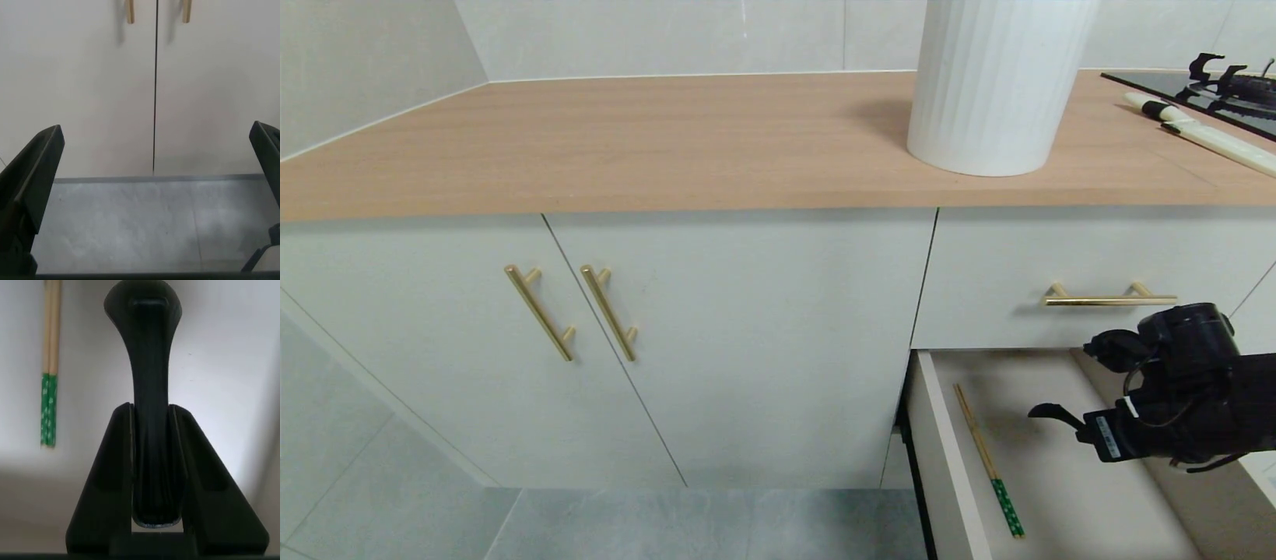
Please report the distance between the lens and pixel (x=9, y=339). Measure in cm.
23.2 cm
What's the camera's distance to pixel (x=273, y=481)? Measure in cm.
27.3 cm
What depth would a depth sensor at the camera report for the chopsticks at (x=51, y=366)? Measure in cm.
23.6 cm
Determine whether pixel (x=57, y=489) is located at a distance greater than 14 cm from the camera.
yes
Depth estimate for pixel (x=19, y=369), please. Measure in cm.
23.9 cm
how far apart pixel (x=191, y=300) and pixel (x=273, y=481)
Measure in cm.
20.3 cm
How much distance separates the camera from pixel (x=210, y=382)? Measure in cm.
25.7 cm
